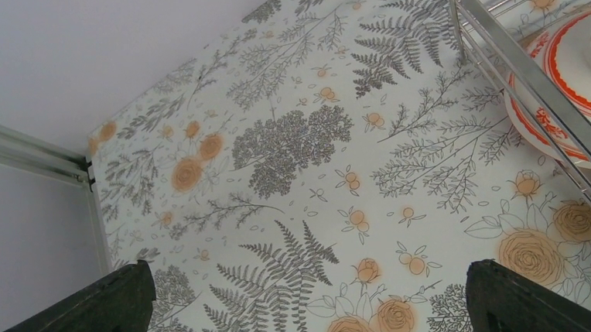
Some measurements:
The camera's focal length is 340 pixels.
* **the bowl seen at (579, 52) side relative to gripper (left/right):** right
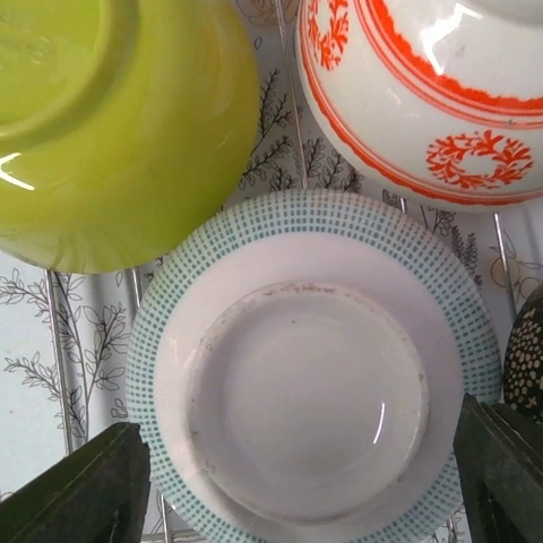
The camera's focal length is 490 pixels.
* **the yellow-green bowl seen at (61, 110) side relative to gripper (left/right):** left
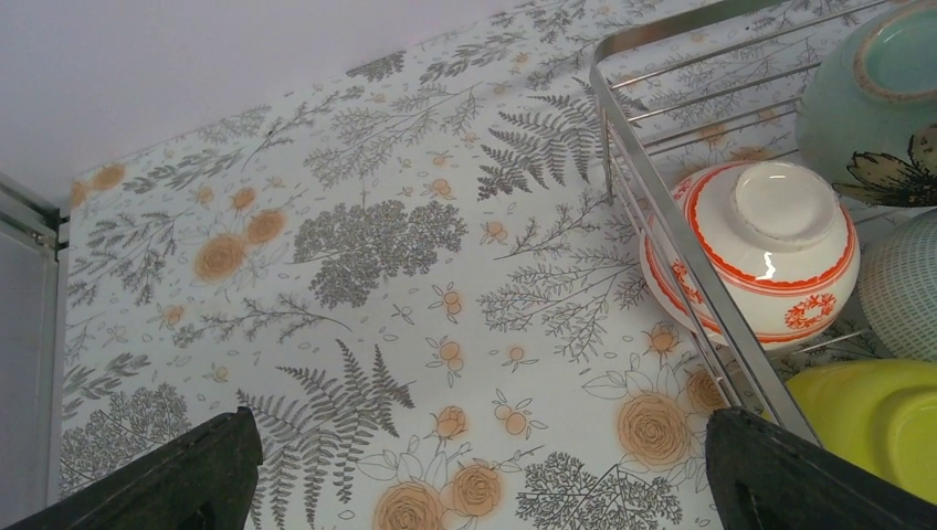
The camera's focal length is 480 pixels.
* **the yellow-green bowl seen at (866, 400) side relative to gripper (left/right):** right
